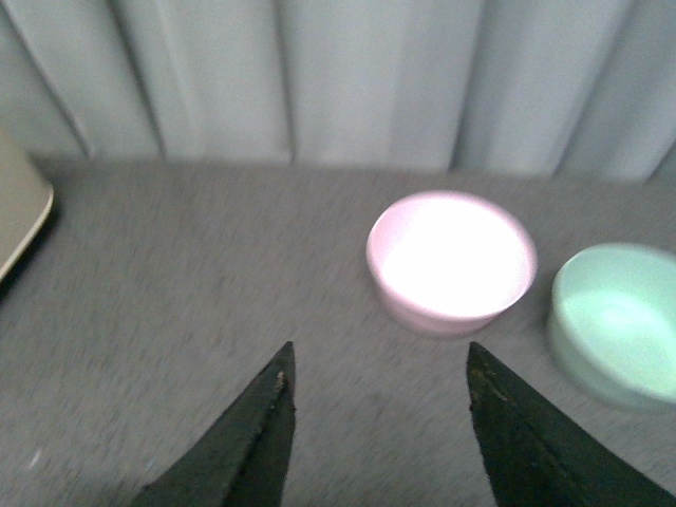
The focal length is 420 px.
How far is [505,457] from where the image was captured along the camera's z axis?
0.080 metres

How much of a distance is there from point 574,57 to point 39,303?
49.6 cm

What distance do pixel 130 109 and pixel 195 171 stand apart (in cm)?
8.8

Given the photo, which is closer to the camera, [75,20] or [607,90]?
[75,20]

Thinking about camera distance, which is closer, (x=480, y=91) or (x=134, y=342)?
(x=134, y=342)

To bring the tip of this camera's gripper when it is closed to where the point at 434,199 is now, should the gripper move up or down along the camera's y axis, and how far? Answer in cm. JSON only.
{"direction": "up", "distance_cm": 7.3}

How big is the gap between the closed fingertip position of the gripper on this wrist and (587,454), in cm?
4.8

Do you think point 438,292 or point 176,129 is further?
point 176,129

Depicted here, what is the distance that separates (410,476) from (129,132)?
413 millimetres

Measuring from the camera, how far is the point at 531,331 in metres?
0.317

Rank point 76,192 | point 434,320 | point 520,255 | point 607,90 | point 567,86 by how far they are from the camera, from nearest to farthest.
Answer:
point 434,320, point 520,255, point 567,86, point 607,90, point 76,192

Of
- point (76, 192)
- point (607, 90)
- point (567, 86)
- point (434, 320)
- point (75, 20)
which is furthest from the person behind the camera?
point (76, 192)

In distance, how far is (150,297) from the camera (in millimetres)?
353

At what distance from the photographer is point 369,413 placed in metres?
0.280

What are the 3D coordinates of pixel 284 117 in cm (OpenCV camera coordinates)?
(-5.4, -14.2, 42.4)

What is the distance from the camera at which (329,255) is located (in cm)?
37.6

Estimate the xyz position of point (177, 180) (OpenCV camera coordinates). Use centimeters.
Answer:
(-17.5, -8.5, 45.6)

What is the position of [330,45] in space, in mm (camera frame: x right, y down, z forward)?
(-7, -186, 366)

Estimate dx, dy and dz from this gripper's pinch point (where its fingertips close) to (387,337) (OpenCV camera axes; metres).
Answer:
(0.029, 0.037, 0.218)

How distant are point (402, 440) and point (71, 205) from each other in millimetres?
399

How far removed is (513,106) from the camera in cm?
40.3

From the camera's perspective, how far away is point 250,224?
406mm

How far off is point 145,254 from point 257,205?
0.115 m

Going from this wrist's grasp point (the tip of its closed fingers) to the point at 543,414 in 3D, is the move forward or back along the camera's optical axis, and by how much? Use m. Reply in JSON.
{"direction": "back", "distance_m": 0.026}

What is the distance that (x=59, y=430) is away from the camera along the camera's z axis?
0.281 metres

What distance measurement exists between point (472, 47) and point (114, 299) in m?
0.374

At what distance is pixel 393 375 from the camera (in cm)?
29.7
